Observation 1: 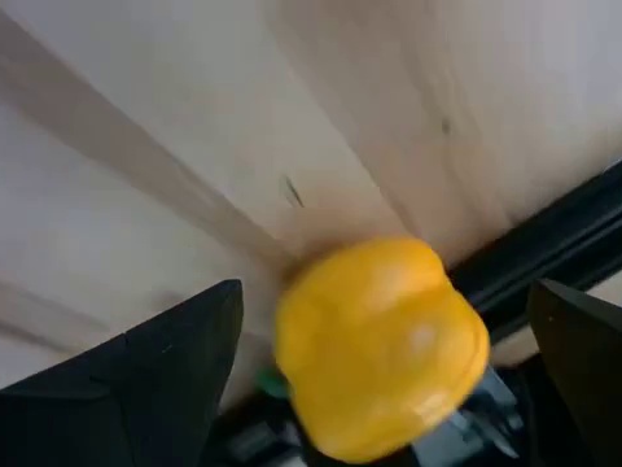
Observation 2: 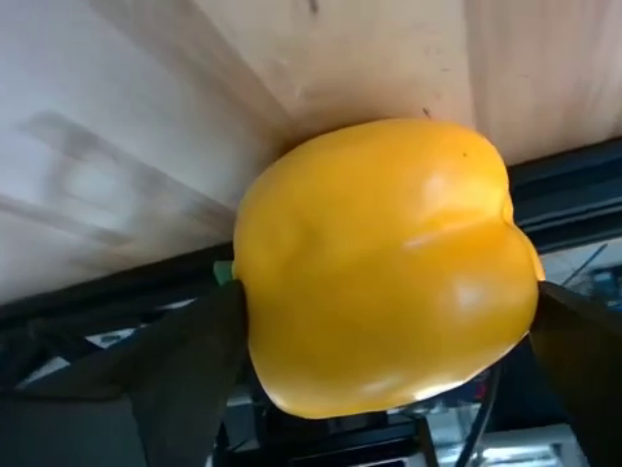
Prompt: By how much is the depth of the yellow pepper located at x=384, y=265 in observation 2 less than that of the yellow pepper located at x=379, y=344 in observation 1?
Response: 6.1 cm

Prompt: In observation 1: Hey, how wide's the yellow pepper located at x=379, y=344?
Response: around 7.5 cm

